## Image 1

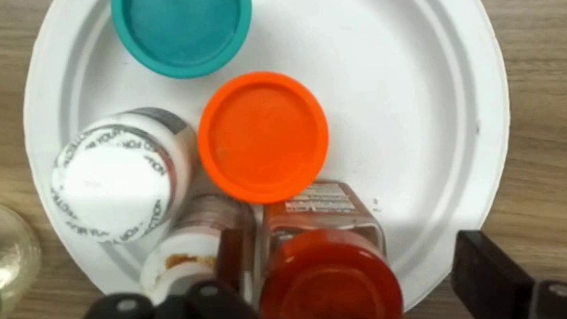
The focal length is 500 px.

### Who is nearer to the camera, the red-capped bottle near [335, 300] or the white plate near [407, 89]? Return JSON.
{"estimate": "red-capped bottle"}

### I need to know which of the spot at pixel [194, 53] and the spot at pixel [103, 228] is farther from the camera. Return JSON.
{"estimate": "spot at pixel [194, 53]"}

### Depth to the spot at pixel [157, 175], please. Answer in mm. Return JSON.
{"estimate_mm": 159}

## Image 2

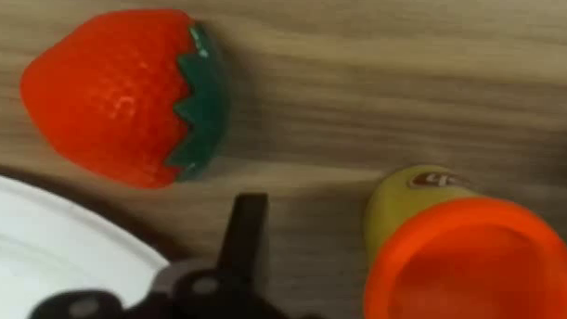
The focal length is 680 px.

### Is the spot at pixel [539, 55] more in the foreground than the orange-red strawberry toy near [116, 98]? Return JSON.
{"estimate": false}

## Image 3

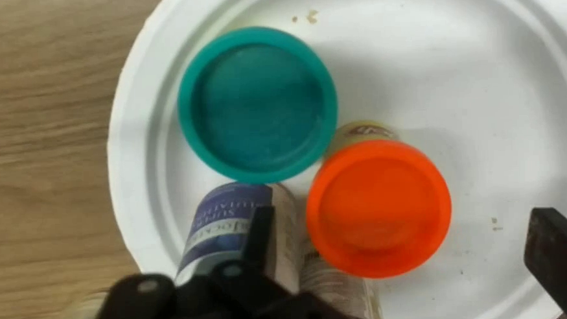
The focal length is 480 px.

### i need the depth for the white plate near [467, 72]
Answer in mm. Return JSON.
{"estimate_mm": 195}

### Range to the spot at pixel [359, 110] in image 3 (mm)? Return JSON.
{"estimate_mm": 205}

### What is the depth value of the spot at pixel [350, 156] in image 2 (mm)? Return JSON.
{"estimate_mm": 203}

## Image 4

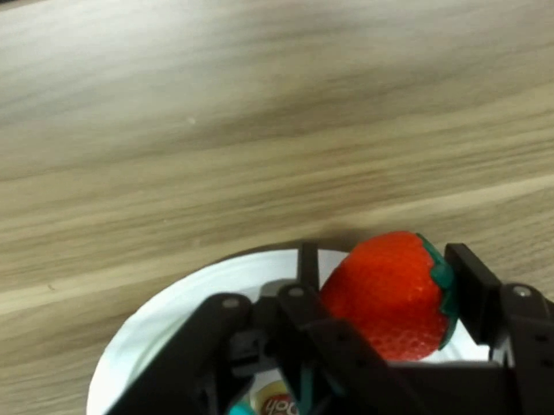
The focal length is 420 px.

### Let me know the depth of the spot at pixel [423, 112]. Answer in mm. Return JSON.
{"estimate_mm": 184}

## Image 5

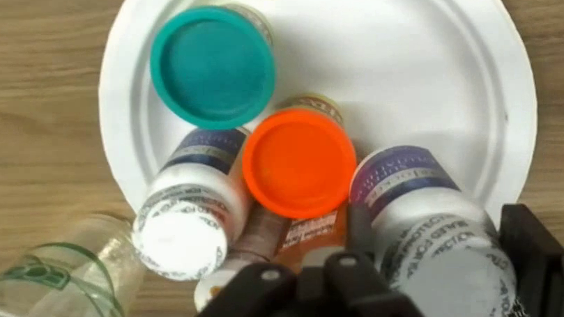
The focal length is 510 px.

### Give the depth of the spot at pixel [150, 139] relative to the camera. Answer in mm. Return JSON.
{"estimate_mm": 276}

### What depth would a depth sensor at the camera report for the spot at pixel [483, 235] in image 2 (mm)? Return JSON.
{"estimate_mm": 156}

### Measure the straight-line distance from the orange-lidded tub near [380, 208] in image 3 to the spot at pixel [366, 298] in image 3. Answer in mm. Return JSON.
{"estimate_mm": 45}

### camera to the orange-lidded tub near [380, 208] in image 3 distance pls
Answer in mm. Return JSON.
{"estimate_mm": 165}

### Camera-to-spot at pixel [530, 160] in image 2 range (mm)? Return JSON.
{"estimate_mm": 205}

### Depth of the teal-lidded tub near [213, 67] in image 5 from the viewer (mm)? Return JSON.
{"estimate_mm": 217}

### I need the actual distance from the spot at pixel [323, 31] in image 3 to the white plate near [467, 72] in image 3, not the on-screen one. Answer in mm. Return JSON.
{"estimate_mm": 63}

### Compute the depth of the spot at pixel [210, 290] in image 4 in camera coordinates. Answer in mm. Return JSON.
{"estimate_mm": 194}

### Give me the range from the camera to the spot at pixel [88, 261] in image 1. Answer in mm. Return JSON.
{"estimate_mm": 230}

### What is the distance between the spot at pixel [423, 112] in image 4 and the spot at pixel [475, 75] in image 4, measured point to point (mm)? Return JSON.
{"estimate_mm": 26}

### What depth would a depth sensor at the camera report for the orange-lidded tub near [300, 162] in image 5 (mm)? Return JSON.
{"estimate_mm": 230}

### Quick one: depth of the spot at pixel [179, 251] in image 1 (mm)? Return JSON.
{"estimate_mm": 170}

